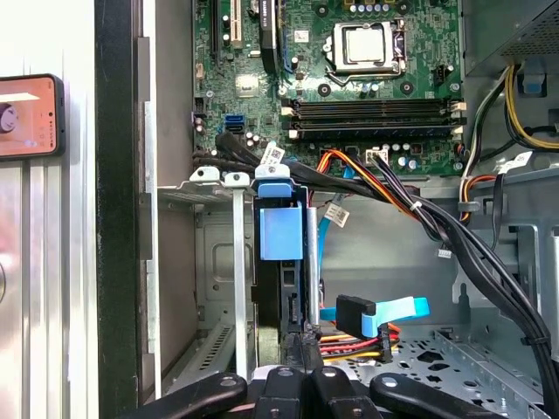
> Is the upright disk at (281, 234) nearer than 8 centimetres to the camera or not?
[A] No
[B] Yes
[A]
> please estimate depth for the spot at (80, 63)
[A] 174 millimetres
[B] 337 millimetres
[B]
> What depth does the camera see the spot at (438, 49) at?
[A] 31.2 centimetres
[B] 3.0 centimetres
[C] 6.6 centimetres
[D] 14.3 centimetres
[A]
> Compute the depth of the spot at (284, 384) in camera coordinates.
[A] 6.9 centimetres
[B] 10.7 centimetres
[B]
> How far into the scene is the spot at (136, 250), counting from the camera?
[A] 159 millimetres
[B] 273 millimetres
[A]
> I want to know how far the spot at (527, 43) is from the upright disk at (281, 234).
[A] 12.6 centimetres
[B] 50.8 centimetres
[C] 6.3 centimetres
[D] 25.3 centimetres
[D]
